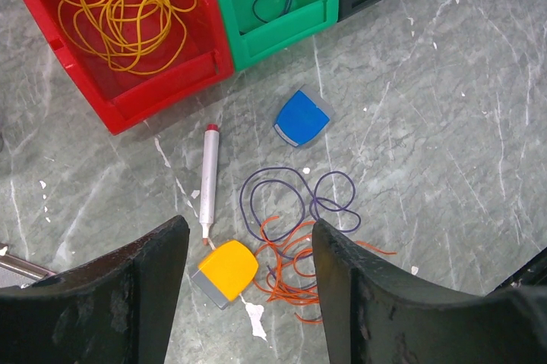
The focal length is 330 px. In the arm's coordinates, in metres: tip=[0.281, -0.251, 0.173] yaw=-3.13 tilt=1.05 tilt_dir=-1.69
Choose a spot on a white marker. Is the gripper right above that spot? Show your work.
White marker: pixel (210, 139)
Spot straight below the gripper: (215, 227)
Offset right in the picture ≈ -0.009 m
Offset up in the picture ≈ 0.081 m
Picture right, in the arm's axes = (cos(yaw), sin(yaw)) = (cos(-3.13), sin(-3.13)) = (-1.000, -0.012)
Picture up, in the arm's axes = (-sin(yaw), cos(yaw)) = (0.012, -1.000)
Move = offset right × picture right + offset up × picture up = -0.009 × (-1.000, -0.012) + 0.081 × (0.012, -1.000) = (0.010, -0.081) m
Target = tip + move = (0.281, -0.251) + (0.010, -0.081) = (0.291, -0.332) m
Length of the move = √(0.010² + (-0.081)²) = 0.082 m
Lined up (within 0.02 m)? 0.082 ≥ 0.02, so no
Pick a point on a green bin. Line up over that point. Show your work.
Green bin: pixel (257, 38)
Spot straight below the gripper: (215, 227)
Offset right in the picture ≈ 0.026 m
Offset up in the picture ≈ 0.166 m
Picture right, in the arm's axes = (cos(yaw), sin(yaw)) = (cos(-3.13), sin(-3.13)) = (-1.000, -0.012)
Picture up, in the arm's axes = (-sin(yaw), cos(yaw)) = (0.012, -1.000)
Move = offset right × picture right + offset up × picture up = 0.026 × (-1.000, -0.012) + 0.166 × (0.012, -1.000) = (-0.024, -0.166) m
Target = tip + move = (0.281, -0.251) + (-0.024, -0.166) = (0.257, -0.417) m
Length of the move = √((-0.024)² + (-0.166)²) = 0.168 m
Lined up already (within 0.02 m)? 0.168 ≥ 0.02, so no
